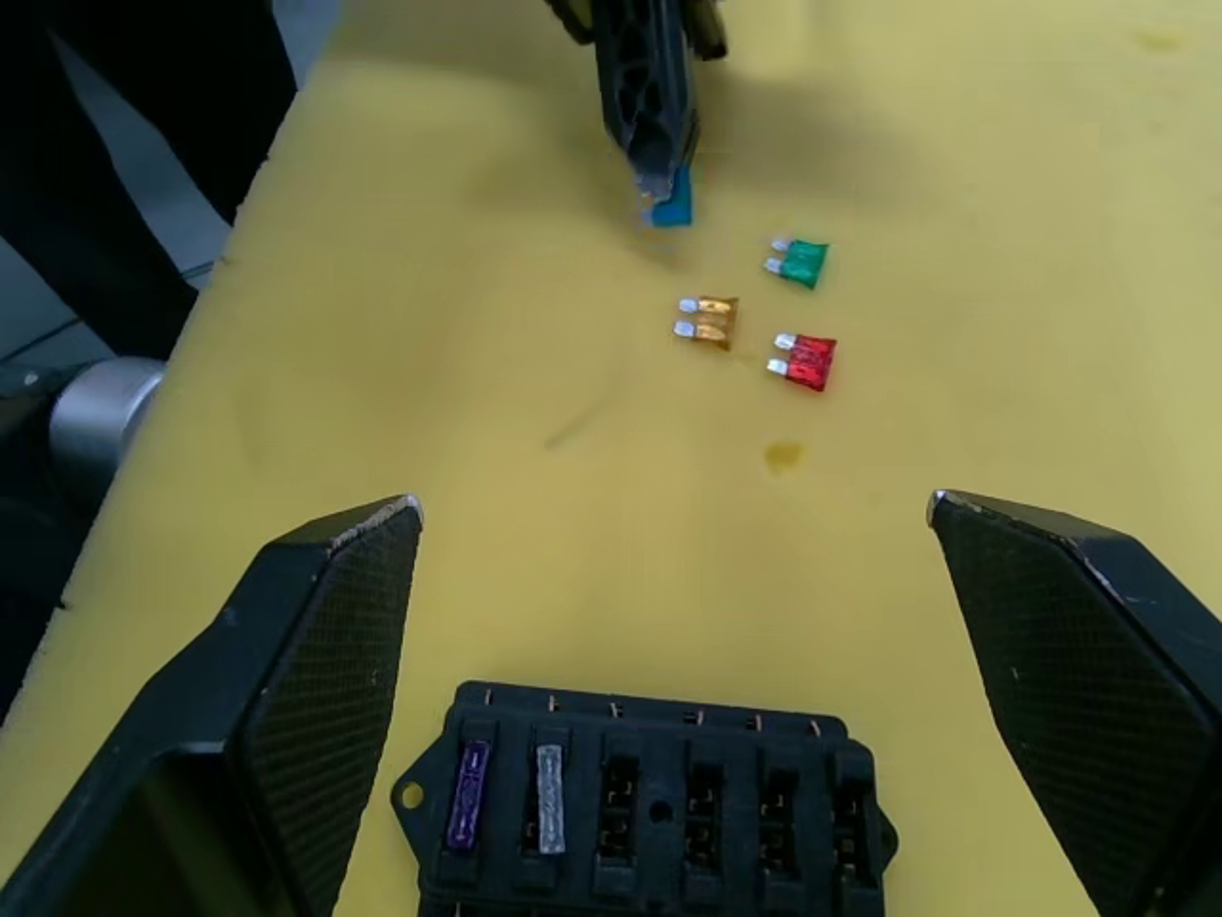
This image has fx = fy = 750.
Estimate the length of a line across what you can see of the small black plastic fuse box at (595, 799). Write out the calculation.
Physical size ≈ 10.4 cm
Endpoints: (392, 799), (875, 799)
Apparent size = 875 - 392 = 483 px
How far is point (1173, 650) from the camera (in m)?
0.06
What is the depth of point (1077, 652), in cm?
7.2
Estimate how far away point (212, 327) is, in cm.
23.6
